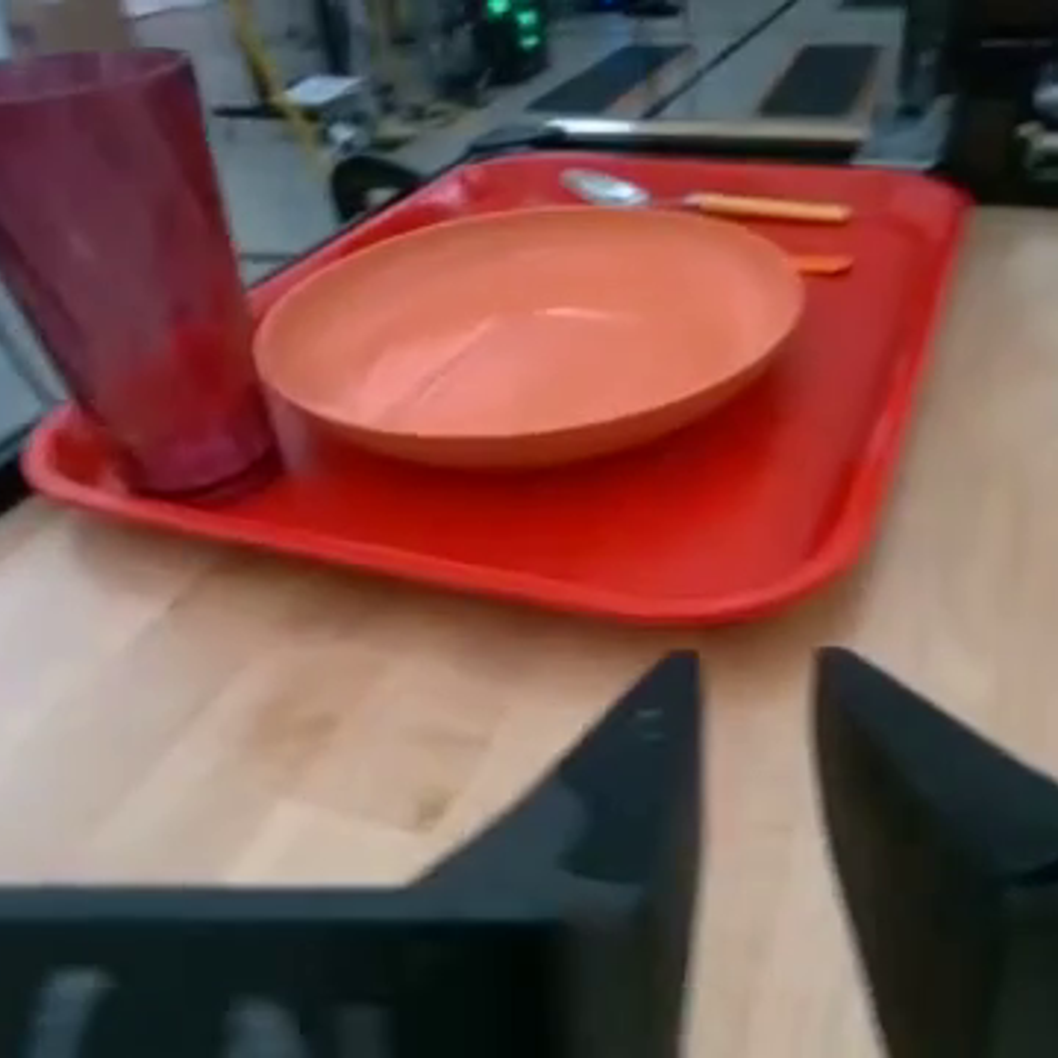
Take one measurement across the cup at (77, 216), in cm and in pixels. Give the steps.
True size ≈ 15.8 cm
Opposite edges: (39, 56), (142, 488)
Apparent size = sqrt((142 - 39)^2 + (488 - 56)^2) = 444 px
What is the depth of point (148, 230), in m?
0.321
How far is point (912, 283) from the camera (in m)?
0.520
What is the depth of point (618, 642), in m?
0.314
